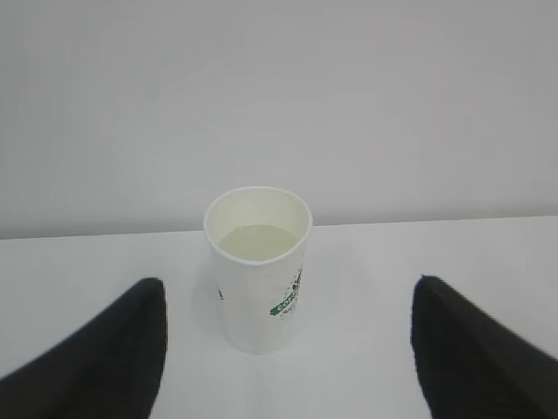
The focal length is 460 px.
> Please report the distance between the lens and pixel (279,300). I need it in centimetres. Round it. Number only.
34
> distance camera the desk @ (449,252)
I need it in centimetres. Round it. Number only.
49
> Along the viewing direction, how far away is the paper cup @ (259,266)? I need it in centimetres. Round it. Number only.
30
